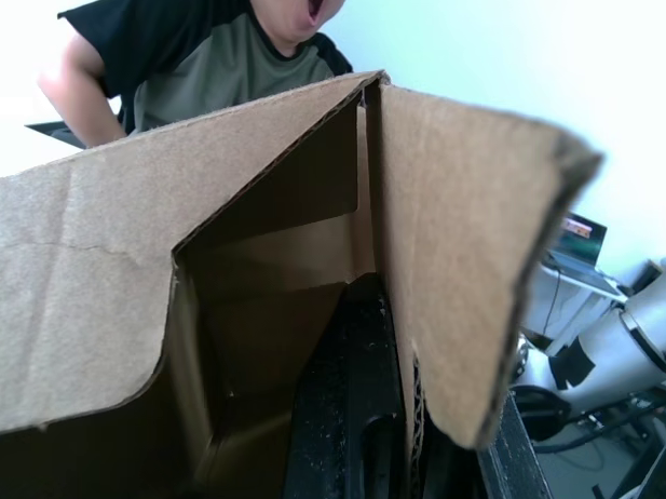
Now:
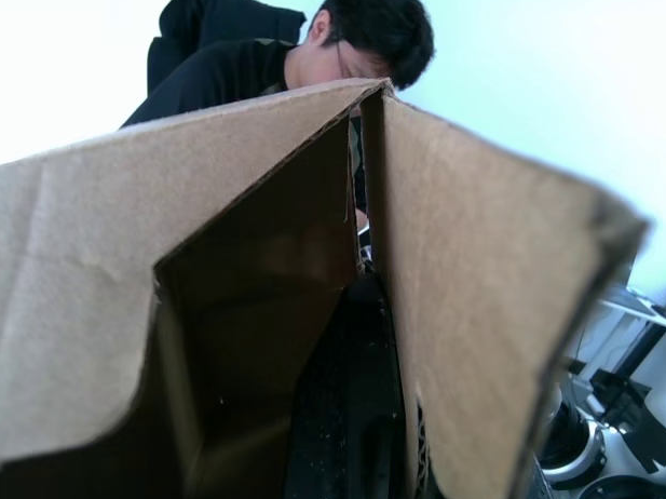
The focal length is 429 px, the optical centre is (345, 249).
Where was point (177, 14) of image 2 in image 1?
out of view
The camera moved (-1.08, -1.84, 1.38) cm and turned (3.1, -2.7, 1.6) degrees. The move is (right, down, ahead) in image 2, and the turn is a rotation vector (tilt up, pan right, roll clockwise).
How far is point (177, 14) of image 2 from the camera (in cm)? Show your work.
In image 1: out of view, so can't triangulate
Depth ~ 87.9 cm
